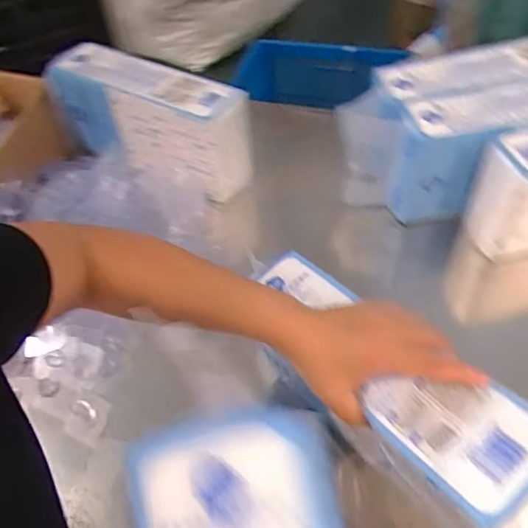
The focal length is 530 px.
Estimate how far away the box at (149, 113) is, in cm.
82.4
